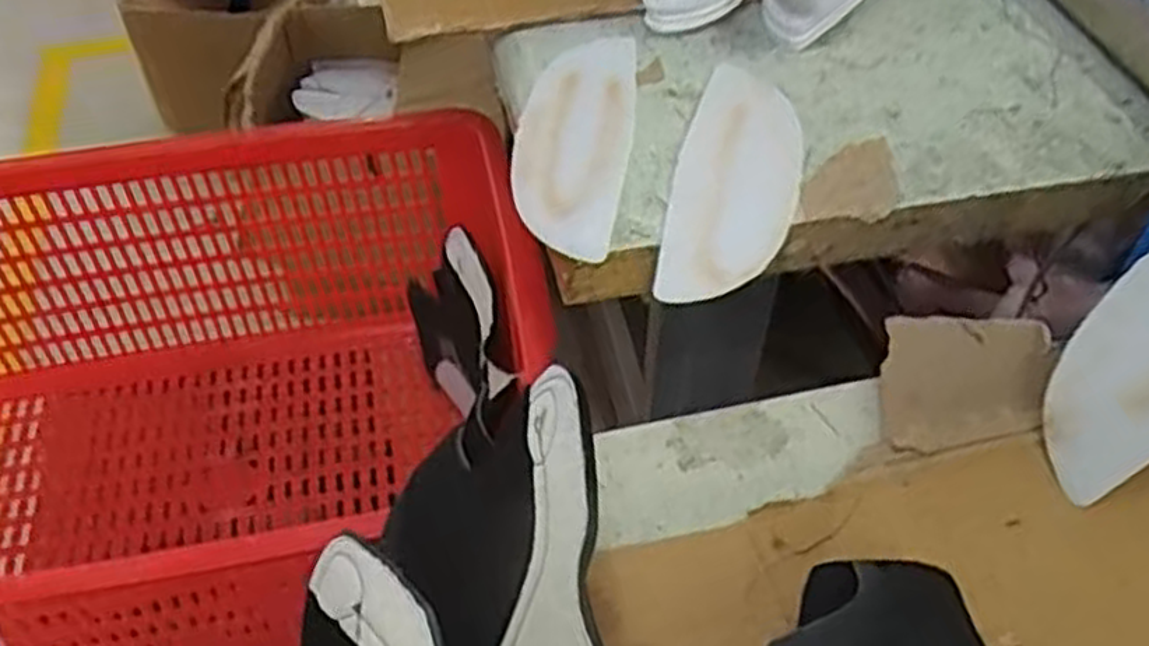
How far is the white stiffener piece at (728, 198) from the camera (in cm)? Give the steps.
Endpoints: (735, 65), (681, 304)
Actual size ≈ 14.7 cm
Apparent size = √((735 - 681)² + (304 - 65)²) = 245 px
Focal length ≈ 980 px
Distance = focal length · actual size / apparent size = 980 · 14.7 / 245 = 58.8 cm
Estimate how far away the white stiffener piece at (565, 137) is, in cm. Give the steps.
Endpoints: (609, 37), (561, 255)
Actual size ≈ 14.0 cm
Apparent size = √((609 - 561)² + (255 - 37)²) = 223 px
Distance = focal length · actual size / apparent size = 980 · 14.0 / 223 = 61.5 cm
